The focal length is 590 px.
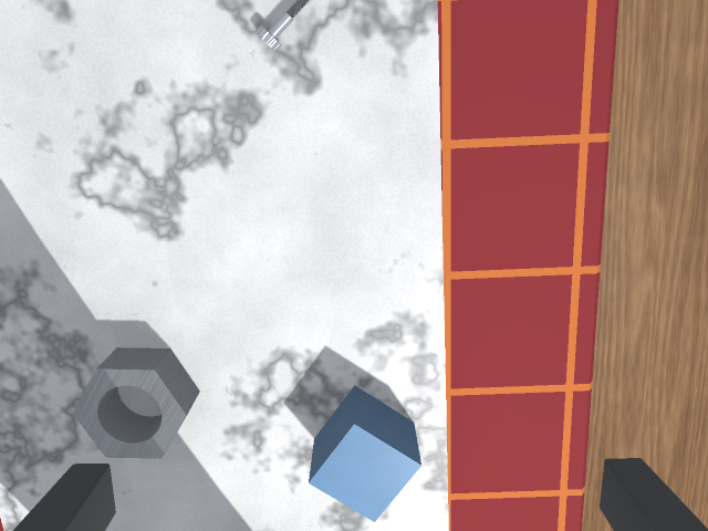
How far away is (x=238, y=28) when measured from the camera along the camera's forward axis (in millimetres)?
211

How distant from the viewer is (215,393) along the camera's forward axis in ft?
0.82

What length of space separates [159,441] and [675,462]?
1099mm

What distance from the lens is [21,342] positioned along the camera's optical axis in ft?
0.80

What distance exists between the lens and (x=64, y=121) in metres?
0.22

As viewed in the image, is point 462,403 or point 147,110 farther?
point 462,403

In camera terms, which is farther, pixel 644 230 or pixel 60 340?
pixel 644 230

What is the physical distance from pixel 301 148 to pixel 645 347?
957 mm

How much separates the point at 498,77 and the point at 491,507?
0.603ft

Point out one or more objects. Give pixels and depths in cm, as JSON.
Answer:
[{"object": "bolt", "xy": [280, 25], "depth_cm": 20.4}, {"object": "block", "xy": [364, 454], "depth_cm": 22.2}, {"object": "nut", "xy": [126, 424], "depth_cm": 24.4}]

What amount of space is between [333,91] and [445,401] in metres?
0.13

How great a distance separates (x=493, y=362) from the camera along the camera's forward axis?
0.809ft

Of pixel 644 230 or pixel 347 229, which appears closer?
pixel 347 229

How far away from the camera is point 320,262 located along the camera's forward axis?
23.4 centimetres

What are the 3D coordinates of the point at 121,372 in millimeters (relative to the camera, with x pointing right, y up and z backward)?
(-88, -41, -225)

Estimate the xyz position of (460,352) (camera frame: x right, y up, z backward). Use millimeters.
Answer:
(44, -36, -245)

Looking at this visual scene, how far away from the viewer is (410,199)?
0.746 ft

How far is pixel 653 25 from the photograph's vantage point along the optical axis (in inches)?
34.27
